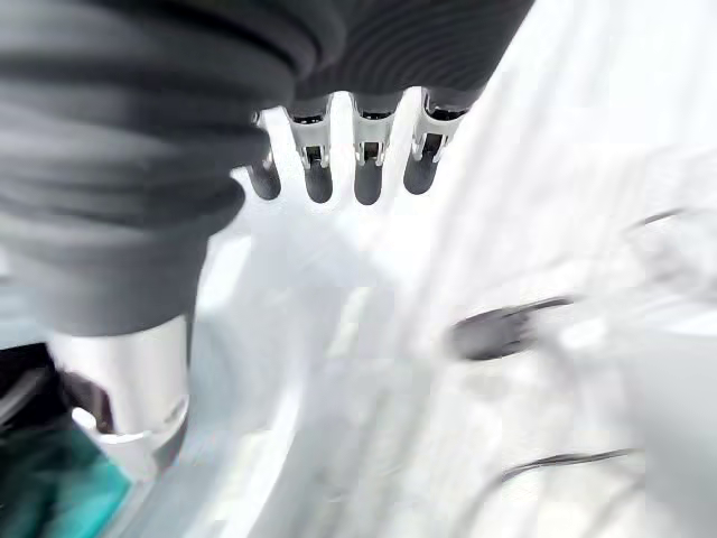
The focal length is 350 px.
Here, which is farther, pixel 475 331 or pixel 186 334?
pixel 475 331

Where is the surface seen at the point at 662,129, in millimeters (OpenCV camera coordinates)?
(422, -201, 461)

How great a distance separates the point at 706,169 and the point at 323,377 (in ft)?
1.771

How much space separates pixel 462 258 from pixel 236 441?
1.308ft

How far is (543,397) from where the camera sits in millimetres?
472

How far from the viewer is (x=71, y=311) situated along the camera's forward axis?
0.199ft

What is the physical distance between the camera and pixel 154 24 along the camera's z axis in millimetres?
41

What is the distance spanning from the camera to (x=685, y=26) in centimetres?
46.3

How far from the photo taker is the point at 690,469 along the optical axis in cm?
39.8

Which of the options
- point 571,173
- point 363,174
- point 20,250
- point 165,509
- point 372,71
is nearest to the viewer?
point 20,250

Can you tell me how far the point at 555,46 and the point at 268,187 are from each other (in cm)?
59.9

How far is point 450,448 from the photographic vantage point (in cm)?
50.8

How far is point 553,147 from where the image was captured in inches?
20.26

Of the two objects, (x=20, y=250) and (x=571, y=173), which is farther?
(x=571, y=173)

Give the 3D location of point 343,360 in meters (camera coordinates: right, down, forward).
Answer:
(0.004, 0.104, 0.480)

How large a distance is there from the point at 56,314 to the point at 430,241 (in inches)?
21.64

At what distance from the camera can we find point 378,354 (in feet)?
1.826

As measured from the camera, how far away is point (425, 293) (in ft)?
1.839

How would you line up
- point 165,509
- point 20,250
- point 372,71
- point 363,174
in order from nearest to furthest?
point 20,250
point 372,71
point 363,174
point 165,509

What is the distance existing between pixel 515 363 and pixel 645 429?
156mm

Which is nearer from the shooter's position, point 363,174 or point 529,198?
point 363,174

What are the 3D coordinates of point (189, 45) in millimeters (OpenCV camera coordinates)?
(-19, -30, 45)

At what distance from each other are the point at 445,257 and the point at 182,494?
451mm
